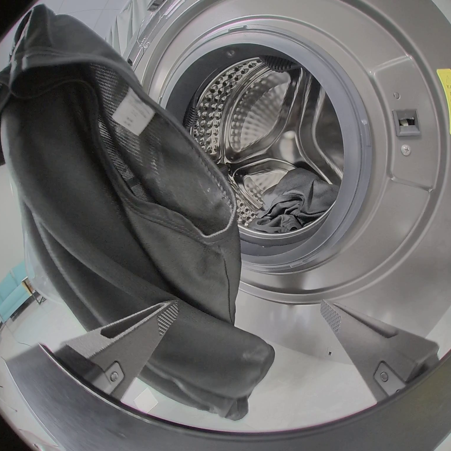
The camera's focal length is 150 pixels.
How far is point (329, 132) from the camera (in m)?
0.323
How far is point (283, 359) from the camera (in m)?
0.312
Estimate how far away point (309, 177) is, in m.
0.295
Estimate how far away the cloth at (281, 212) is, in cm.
30.4
